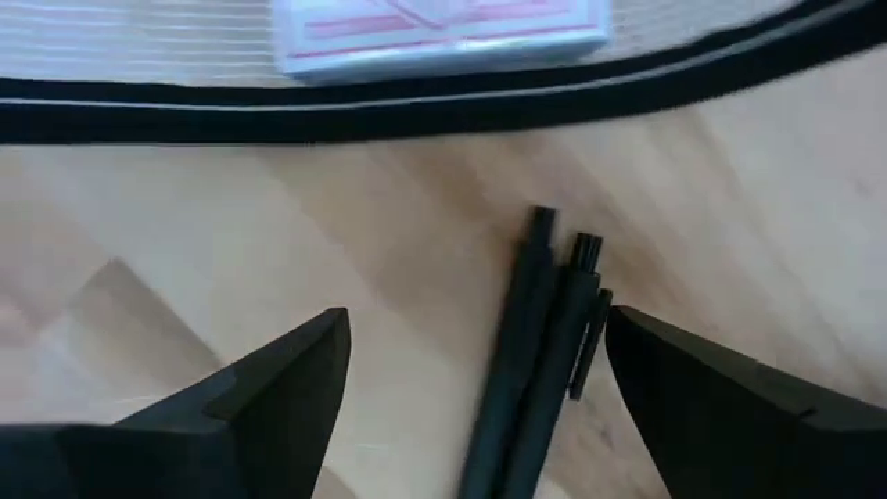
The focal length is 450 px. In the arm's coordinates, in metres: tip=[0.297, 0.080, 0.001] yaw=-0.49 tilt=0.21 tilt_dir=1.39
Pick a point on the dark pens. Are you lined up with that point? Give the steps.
Dark pens: at (534, 352)
Going straight down, the gripper lands at: (482, 315)
Gap right in the image ≈ 0.014 m
Gap up in the image ≈ -0.009 m
Image right, in the arm's axes = (cos(yaw), sin(yaw)) = (cos(-0.49), sin(-0.49)) = (0.882, -0.471)
Image up, in the arm's axes = (-sin(yaw), cos(yaw)) = (0.471, 0.882)
Move = gap right × image right + gap up × image up = 0.014 × (0.882, -0.471) + (-0.009) × (0.471, 0.882) = (0.008, -0.015) m
New position = tip + move = (0.297, 0.080) + (0.008, -0.015) = (0.305, 0.065) m
Distance to move = √(0.008² + (-0.015)²) = 0.017 m
Lined up (within 0.02 m)? 0.017 < 0.02, so yes
